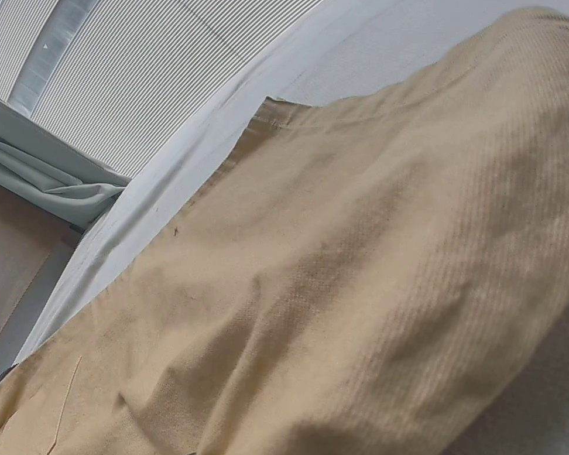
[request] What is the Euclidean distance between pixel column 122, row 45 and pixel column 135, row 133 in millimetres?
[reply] ~316 millimeters
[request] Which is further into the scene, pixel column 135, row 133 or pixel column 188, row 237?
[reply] Pixel column 135, row 133
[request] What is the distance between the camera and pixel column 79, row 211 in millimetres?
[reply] ~1015 millimeters
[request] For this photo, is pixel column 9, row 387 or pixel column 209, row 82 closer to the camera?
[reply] Pixel column 9, row 387
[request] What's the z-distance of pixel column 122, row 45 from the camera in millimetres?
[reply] ~878 millimeters
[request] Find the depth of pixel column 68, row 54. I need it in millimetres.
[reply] ~842 millimeters
